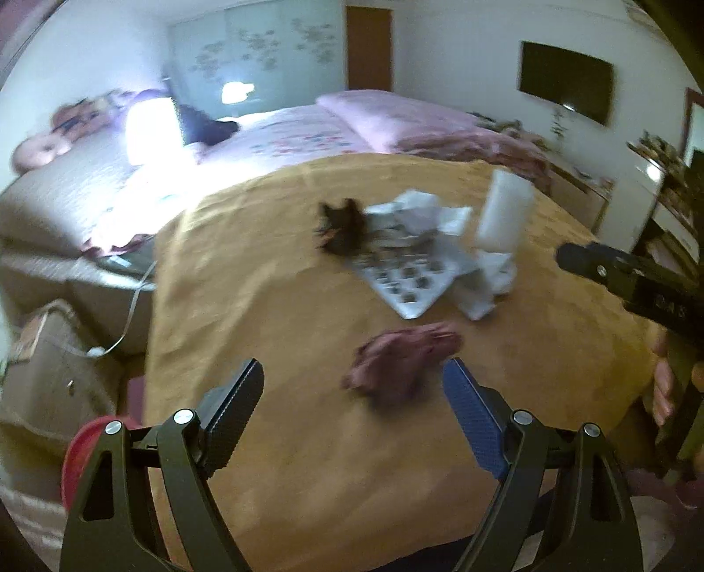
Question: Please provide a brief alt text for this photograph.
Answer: Gripper above a cluttered surface in a bedroom

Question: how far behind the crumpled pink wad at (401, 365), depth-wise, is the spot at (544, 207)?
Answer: Approximately 8.3 inches.

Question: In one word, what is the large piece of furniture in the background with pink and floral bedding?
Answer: Bed

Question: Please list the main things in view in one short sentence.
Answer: A cloth-covered surface holds a crumpled pinkish item, a dark brown item, a blister-like tray, white paper and a white cylinder, with a bed and a wall-mounted screen behind.

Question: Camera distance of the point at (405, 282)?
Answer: 8.3 inches.

